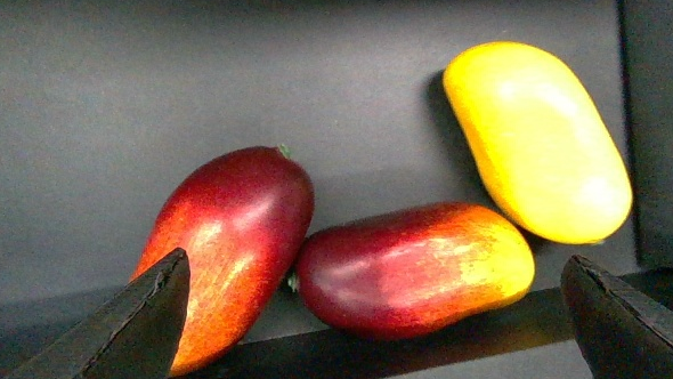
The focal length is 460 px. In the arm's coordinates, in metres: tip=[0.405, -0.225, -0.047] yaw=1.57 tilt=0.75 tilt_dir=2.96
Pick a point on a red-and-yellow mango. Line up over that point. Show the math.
Red-and-yellow mango: pixel (412, 269)
Going straight down, the gripper lands at: (312, 266)
Error right in the image ≈ 0.044 m
Error up in the image ≈ -0.001 m
Image right, in the arm's axes = (cos(yaw), sin(yaw)) = (cos(1.57), sin(1.57)) = (0.001, 1.000)
Image up, in the arm's axes = (-sin(yaw), cos(yaw)) = (-1.000, 0.001)
Move = error right · image right + error up · image up = 0.044 · (0.001, 1.000) + (-0.001) · (-1.000, 0.001) = (0.001, 0.044) m
New position = tip + move = (0.405, -0.225) + (0.001, 0.044) = (0.406, -0.181) m
Distance to move = √(0.001² + 0.044²) = 0.044 m
Already lined up (within 0.02 m)? 0.044 ≥ 0.02, so no
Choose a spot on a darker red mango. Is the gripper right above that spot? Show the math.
Darker red mango: pixel (229, 253)
Going straight down, the gripper lands at: (312, 266)
Error right in the image ≈ -0.037 m
Error up in the image ≈ 0.004 m
Image right, in the arm's axes = (cos(yaw), sin(yaw)) = (cos(1.57), sin(1.57)) = (0.001, 1.000)
Image up, in the arm's axes = (-sin(yaw), cos(yaw)) = (-1.000, 0.001)
Move = error right · image right + error up · image up = -0.037 · (0.001, 1.000) + 0.004 · (-1.000, 0.001) = (-0.004, -0.037) m
New position = tip + move = (0.405, -0.225) + (-0.004, -0.037) = (0.401, -0.262) m
Distance to move = √((-0.004)² + (-0.037)²) = 0.037 m
Lined up (within 0.02 m)? 0.037 ≥ 0.02, so no
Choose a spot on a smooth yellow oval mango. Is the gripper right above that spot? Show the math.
Smooth yellow oval mango: pixel (537, 144)
Going straight down, the gripper lands at: (312, 266)
Error right in the image ≈ 0.106 m
Error up in the image ≈ 0.059 m
Image right, in the arm's axes = (cos(yaw), sin(yaw)) = (cos(1.57), sin(1.57)) = (0.001, 1.000)
Image up, in the arm's axes = (-sin(yaw), cos(yaw)) = (-1.000, 0.001)
Move = error right · image right + error up · image up = 0.106 · (0.001, 1.000) + 0.059 · (-1.000, 0.001) = (-0.059, 0.106) m
New position = tip + move = (0.405, -0.225) + (-0.059, 0.106) = (0.346, -0.119) m
Distance to move = √((-0.059)² + 0.106²) = 0.121 m
Lined up (within 0.02 m)? 0.121 ≥ 0.02, so no
